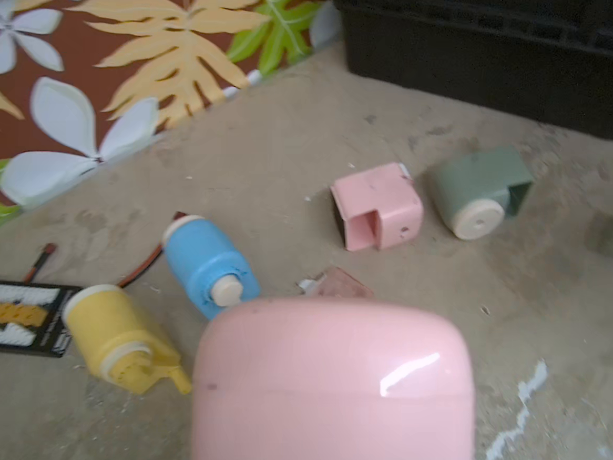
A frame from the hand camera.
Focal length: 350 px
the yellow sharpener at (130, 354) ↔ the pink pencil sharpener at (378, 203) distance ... 0.241 m
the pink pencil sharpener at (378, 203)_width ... 0.077 m
